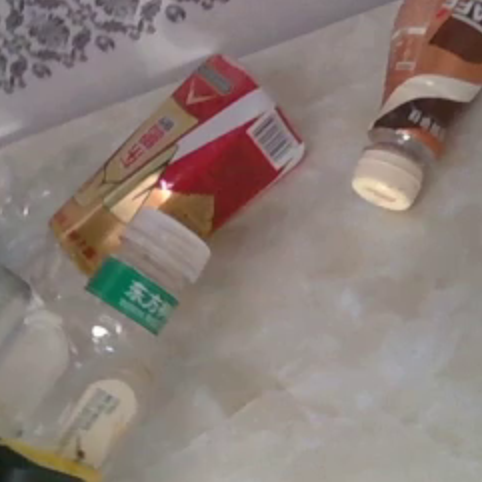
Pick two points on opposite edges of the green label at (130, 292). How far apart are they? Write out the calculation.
Actual size ≈ 3.8 cm
Endpoints: (98, 271), (167, 317)
Size in pixels = √((167 − 98)² + (317 − 271)²) = 83 px
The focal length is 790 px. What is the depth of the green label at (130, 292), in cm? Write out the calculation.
Depth = focal length × actual size ÷ size in pixels = 790 × 3.8 ÷ 83 = 36.2 cm
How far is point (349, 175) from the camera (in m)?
0.426
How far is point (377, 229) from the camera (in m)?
0.395
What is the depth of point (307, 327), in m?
0.381
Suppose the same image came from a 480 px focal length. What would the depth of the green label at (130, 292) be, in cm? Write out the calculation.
Depth = focal length × actual size ÷ size in pixels = 480 × 3.8 ÷ 83 = 22.0 cm
